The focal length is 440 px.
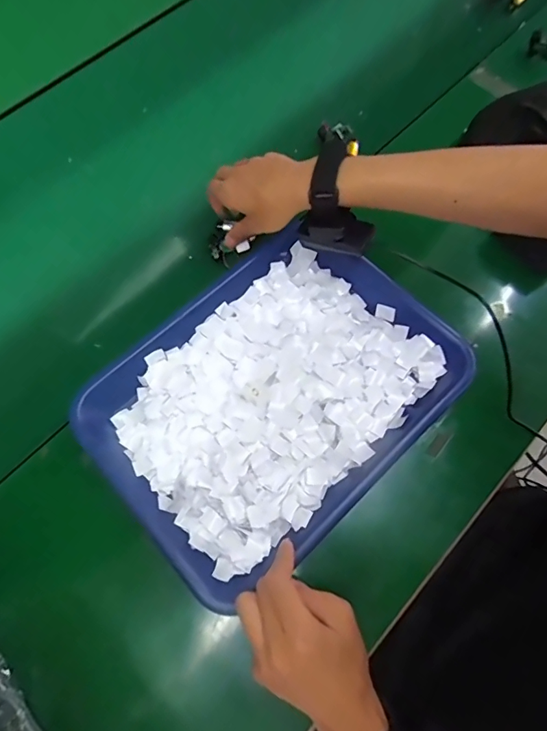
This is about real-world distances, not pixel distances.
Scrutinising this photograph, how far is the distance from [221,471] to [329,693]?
182 mm

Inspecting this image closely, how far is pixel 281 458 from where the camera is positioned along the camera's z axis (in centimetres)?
42.1

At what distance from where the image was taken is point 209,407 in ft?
1.415

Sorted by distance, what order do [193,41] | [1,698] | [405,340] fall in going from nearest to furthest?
1. [1,698]
2. [405,340]
3. [193,41]

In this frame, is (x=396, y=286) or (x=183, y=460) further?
(x=396, y=286)

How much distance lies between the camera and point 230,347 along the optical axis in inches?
17.95

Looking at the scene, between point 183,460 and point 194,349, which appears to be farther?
point 194,349

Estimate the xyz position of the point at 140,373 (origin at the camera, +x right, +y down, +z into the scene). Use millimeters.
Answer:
(-135, 8, 440)

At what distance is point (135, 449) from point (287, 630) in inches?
8.15

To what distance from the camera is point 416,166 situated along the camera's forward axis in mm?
355

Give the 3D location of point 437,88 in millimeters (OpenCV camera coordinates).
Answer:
(309, -525, 831)

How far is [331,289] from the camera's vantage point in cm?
48.4

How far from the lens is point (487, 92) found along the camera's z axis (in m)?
0.617

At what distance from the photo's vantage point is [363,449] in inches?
16.22

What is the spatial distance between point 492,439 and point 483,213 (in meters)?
0.218

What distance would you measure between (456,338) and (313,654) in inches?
11.97

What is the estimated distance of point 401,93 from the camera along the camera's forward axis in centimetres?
87.0

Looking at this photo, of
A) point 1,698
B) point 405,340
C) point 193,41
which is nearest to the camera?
point 1,698

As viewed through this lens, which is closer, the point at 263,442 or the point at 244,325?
the point at 263,442

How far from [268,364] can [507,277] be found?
0.314 metres

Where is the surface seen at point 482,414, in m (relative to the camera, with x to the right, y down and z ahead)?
(0.209, 0.049, 0.450)

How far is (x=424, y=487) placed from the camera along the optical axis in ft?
1.390

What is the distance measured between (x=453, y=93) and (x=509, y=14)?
0.188 metres
